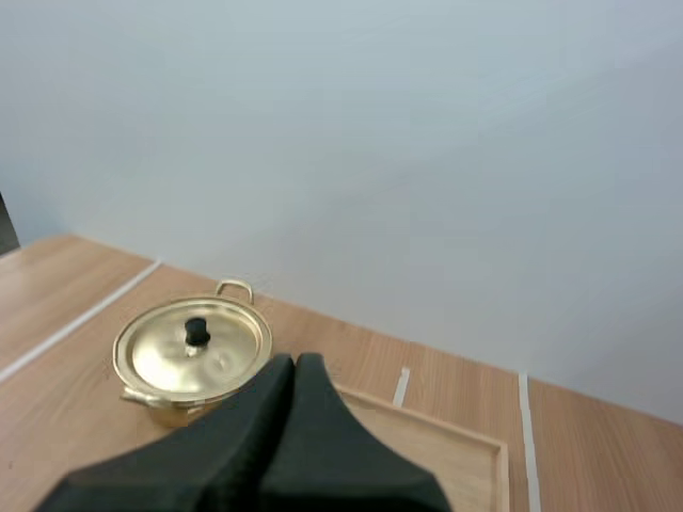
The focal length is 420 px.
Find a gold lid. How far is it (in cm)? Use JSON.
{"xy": [190, 351], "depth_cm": 45.1}
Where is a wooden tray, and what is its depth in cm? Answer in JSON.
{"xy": [467, 461], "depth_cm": 45.7}
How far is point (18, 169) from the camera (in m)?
0.712
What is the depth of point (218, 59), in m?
0.506
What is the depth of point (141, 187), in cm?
64.6
